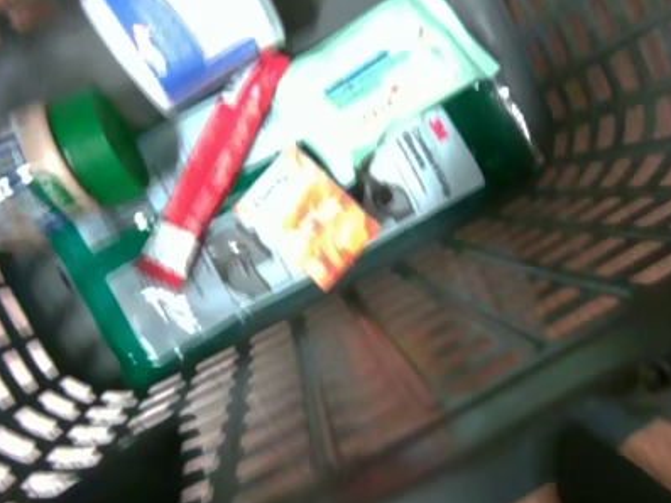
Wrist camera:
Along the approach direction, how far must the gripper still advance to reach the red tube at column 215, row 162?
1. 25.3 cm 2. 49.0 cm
1

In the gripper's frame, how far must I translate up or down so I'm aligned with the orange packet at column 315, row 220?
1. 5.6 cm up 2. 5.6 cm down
2

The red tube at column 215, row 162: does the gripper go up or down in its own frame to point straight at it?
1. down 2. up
1

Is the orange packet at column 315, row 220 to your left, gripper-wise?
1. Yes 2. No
1

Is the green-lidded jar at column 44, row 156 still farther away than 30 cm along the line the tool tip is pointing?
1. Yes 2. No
2

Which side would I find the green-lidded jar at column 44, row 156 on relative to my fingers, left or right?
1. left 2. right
1

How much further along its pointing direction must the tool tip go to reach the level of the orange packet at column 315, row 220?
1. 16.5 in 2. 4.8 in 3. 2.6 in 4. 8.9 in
4

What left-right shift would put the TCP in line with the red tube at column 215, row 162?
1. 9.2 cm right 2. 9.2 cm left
2

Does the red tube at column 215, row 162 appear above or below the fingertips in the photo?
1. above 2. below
1

